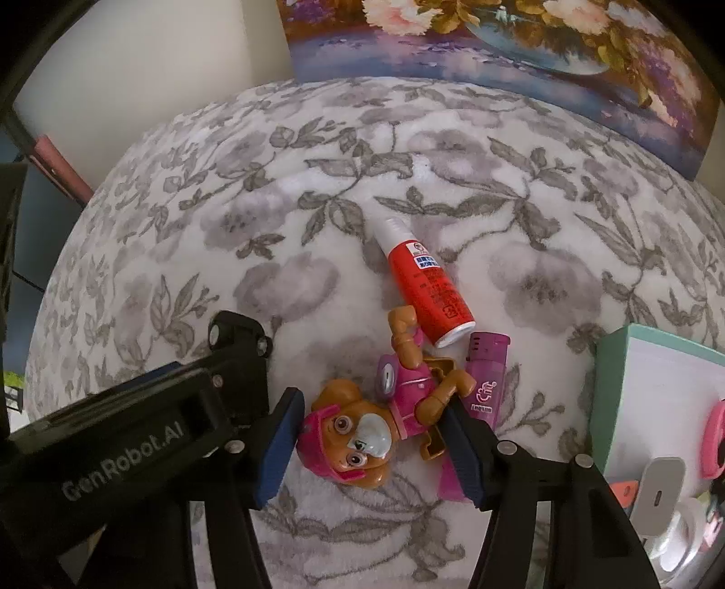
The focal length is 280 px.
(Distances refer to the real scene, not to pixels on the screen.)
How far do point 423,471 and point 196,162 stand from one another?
0.365m

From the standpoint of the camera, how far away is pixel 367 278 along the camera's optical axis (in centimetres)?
15.3

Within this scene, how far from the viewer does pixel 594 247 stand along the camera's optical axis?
5.33 inches

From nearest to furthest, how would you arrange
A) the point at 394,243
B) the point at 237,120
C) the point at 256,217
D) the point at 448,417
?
the point at 448,417 → the point at 394,243 → the point at 256,217 → the point at 237,120

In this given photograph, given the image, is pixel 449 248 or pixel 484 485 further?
pixel 449 248

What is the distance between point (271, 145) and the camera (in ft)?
0.718

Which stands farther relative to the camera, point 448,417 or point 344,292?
point 344,292

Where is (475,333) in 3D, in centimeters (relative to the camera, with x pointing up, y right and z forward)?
(-0.7, 5.1, 12.5)

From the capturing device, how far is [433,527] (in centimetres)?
10.4

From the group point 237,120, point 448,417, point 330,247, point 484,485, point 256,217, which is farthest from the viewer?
point 237,120

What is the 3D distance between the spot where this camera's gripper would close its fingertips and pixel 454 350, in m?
0.047

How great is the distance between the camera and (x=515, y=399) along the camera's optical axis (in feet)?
0.390

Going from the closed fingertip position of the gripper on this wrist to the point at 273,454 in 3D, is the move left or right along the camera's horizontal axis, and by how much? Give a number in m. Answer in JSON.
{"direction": "left", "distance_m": 0.031}

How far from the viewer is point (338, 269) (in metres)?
0.157

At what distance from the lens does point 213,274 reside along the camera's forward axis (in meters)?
0.174

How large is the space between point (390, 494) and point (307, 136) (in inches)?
10.99

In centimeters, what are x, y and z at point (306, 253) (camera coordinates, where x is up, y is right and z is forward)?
(4.1, -3.7, 16.5)

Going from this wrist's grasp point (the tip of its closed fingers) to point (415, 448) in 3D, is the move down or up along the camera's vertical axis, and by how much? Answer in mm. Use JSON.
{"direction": "down", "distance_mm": 24}

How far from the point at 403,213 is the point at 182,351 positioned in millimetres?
172

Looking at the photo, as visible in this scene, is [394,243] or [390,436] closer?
[390,436]

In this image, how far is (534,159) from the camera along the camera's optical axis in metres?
0.166

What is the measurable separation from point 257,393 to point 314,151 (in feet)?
0.633

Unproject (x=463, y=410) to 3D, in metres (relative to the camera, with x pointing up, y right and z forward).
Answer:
(-0.034, 0.036, 0.095)

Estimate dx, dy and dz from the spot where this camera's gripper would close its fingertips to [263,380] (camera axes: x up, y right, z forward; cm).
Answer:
(0.5, -5.4, 0.4)

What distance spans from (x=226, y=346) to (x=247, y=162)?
0.633ft

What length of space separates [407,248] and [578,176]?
173 mm

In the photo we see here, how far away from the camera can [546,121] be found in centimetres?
18.4
